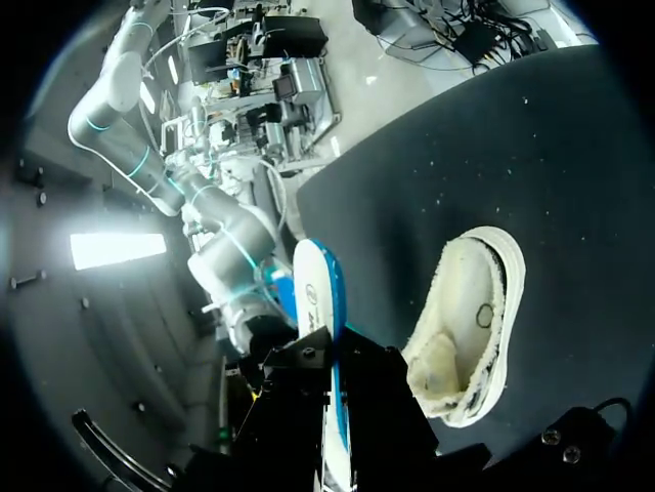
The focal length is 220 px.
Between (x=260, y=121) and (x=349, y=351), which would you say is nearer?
(x=349, y=351)

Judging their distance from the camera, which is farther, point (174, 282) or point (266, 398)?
point (174, 282)

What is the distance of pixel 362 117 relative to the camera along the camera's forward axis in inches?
50.84

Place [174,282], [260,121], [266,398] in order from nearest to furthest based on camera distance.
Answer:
[266,398] → [260,121] → [174,282]

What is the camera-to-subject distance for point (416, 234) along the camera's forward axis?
258 mm

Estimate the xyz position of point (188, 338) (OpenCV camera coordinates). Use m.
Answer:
(-3.127, 1.872, 3.647)

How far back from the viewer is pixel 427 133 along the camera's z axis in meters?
0.189

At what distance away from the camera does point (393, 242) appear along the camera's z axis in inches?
12.12

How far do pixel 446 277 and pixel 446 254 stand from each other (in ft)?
0.078

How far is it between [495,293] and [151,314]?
4.273 m

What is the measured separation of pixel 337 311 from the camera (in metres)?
0.100

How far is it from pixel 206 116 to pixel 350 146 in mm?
1195

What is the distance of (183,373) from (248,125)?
4558 mm

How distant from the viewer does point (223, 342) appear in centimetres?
154.1

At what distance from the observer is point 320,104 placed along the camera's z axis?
1557 mm

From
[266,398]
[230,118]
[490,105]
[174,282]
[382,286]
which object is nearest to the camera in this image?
[266,398]

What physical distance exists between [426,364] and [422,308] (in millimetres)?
112

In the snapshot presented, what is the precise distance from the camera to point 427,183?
0.217 metres

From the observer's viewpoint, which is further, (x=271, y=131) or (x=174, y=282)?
(x=174, y=282)

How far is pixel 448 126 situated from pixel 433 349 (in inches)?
8.76

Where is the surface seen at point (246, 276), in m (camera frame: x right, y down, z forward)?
(-0.152, 0.042, 0.354)

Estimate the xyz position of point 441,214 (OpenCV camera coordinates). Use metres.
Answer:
(0.117, -0.040, 0.212)

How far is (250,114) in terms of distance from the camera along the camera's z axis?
262.5 cm
